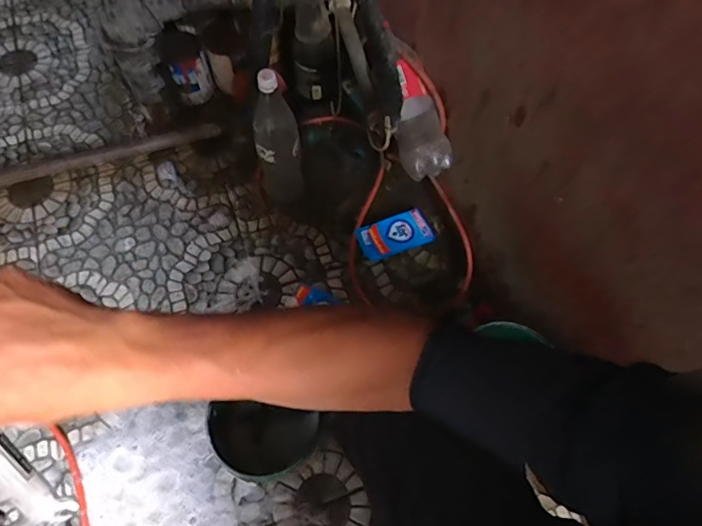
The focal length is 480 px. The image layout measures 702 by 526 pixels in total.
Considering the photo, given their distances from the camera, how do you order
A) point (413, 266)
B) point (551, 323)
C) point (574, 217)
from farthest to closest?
point (413, 266) > point (551, 323) > point (574, 217)

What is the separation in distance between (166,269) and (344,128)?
516 millimetres

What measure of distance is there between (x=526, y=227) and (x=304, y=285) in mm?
435

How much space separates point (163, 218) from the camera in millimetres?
1020

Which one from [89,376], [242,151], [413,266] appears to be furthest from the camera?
[242,151]

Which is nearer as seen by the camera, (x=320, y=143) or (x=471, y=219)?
(x=471, y=219)

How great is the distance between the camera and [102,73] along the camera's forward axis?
3.861 ft

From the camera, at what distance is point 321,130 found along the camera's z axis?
1.095 metres

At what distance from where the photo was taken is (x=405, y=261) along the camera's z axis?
3.244 feet

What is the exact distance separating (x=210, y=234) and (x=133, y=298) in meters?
0.197

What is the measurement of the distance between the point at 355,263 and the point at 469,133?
328mm

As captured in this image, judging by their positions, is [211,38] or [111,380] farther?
[211,38]

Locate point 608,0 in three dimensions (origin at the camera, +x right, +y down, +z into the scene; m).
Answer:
(0.233, -0.238, 0.431)

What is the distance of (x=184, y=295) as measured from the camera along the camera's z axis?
943 millimetres

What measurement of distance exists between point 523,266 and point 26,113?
45.69 inches

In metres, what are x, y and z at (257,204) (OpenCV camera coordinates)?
(-0.203, -0.128, 1.036)

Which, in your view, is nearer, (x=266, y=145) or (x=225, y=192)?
(x=266, y=145)

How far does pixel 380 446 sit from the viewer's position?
0.571m

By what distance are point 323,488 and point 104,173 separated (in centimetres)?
80.6

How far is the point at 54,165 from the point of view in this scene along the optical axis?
105.6 centimetres

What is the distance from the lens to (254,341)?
1.013 ft

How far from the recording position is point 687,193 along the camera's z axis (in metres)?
0.445

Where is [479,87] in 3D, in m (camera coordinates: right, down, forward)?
(0.201, -0.274, 0.744)
